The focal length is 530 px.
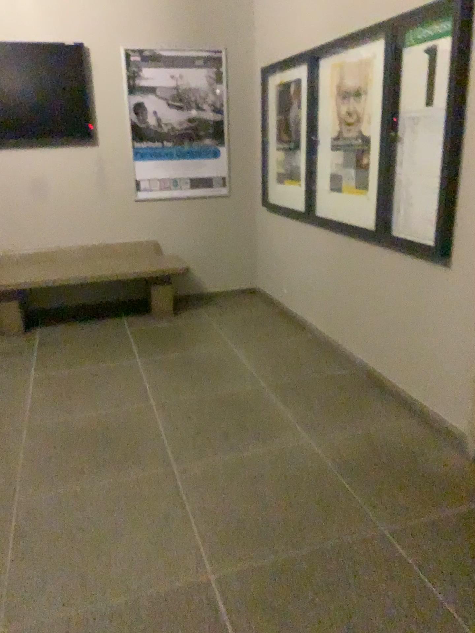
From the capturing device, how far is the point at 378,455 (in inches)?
98.8

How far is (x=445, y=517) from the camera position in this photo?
2.09m

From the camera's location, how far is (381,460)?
247 centimetres

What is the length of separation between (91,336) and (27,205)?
4.19 ft

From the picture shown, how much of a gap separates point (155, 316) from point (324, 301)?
57.5 inches

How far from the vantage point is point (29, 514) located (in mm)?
2164

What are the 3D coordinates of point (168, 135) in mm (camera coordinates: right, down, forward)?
(-592, -1506, 4605)

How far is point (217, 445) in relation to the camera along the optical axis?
2.64 metres

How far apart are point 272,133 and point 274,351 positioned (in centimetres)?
187

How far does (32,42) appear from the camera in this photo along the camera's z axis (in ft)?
13.5

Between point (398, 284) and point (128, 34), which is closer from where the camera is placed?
point (398, 284)

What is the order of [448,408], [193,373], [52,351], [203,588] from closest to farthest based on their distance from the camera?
[203,588] → [448,408] → [193,373] → [52,351]

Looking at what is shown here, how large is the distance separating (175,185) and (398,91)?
246 cm

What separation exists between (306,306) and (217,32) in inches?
98.2

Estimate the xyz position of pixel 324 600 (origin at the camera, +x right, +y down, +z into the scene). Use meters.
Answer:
(0.29, 0.95, 1.73)

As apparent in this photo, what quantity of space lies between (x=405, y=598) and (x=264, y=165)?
145 inches

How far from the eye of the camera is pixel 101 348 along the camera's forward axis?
3881 mm

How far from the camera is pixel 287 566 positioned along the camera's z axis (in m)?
1.87

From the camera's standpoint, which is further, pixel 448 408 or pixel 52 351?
pixel 52 351

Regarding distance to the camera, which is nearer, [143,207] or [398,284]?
[398,284]

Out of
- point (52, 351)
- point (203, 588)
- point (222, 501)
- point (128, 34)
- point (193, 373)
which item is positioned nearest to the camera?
point (203, 588)

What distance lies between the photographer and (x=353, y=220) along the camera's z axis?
131 inches

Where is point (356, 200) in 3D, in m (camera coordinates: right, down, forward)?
(0.74, -0.67, 3.26)
